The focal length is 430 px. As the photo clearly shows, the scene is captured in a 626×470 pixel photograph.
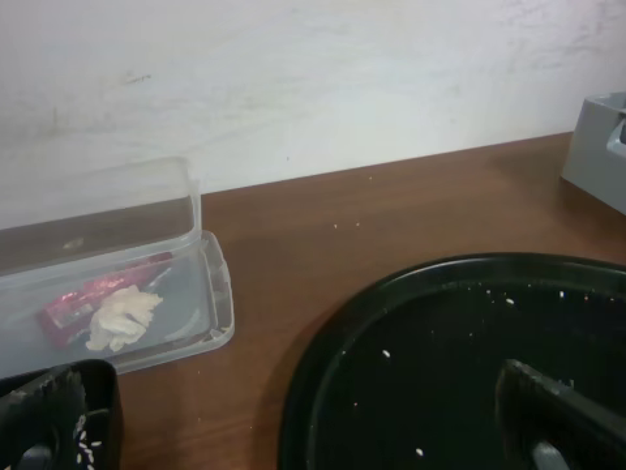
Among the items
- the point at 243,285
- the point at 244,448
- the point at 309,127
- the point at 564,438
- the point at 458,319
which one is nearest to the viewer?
the point at 564,438

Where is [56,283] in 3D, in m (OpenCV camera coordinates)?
(-0.173, 0.033, 0.275)

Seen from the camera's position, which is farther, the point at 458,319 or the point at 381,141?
the point at 381,141

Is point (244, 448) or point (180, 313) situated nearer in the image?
point (244, 448)

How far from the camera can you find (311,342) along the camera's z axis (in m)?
0.32

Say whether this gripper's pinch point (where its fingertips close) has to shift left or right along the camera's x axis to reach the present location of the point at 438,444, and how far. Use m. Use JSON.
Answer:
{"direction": "right", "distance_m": 0.081}

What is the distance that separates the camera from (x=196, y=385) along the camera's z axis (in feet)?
1.01

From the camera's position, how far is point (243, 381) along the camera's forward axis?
31.0 cm

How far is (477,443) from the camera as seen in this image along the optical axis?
10.13 inches

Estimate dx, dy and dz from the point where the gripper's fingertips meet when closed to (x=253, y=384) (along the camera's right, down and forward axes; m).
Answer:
(-0.038, 0.075, 0.212)

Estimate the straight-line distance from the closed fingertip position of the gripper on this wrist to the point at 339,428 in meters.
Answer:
0.20

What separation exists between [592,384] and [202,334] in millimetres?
283

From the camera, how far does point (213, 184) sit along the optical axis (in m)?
0.61

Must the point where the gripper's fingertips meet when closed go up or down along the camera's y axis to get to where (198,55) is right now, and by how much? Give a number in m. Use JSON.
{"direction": "up", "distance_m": 0.260}

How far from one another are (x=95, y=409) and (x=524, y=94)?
71.4 centimetres

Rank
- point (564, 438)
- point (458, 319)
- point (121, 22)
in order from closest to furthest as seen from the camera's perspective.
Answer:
point (564, 438)
point (458, 319)
point (121, 22)

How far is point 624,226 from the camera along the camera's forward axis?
0.47 m

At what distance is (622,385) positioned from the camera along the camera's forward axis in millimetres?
288

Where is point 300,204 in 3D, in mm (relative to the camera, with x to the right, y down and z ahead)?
(-17, -41, 563)

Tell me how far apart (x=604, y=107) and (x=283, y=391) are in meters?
0.49

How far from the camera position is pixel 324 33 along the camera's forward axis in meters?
0.56

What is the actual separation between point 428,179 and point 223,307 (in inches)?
14.20

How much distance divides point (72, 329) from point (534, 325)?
0.35 metres

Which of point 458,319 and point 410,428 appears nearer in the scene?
point 410,428

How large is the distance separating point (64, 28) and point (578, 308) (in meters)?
0.60

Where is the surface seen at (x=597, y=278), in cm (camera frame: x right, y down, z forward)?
(24.3, 3.7, 37.1)

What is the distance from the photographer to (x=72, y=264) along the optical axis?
0.903ft
